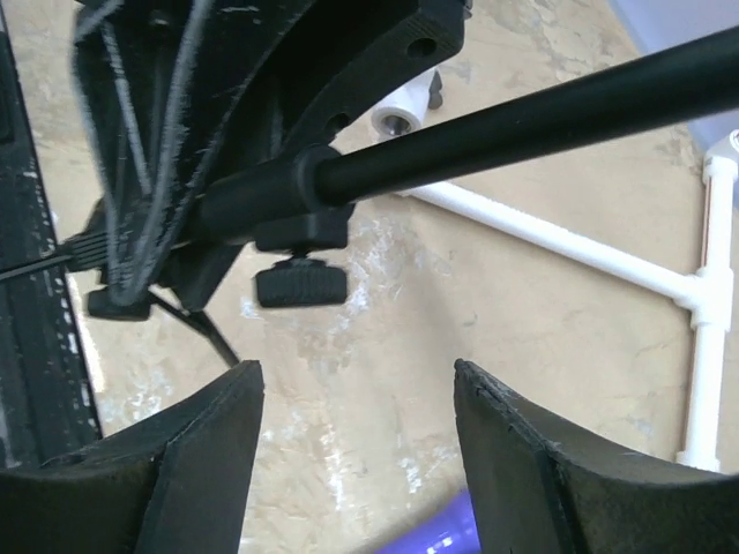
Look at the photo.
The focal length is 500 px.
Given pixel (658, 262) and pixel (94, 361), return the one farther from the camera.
pixel (658, 262)
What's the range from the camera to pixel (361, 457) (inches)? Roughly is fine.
17
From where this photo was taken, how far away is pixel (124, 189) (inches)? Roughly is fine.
6
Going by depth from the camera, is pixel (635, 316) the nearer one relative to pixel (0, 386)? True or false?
false
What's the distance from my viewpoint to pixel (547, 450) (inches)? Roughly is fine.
3
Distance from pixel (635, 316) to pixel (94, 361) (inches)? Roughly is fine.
20
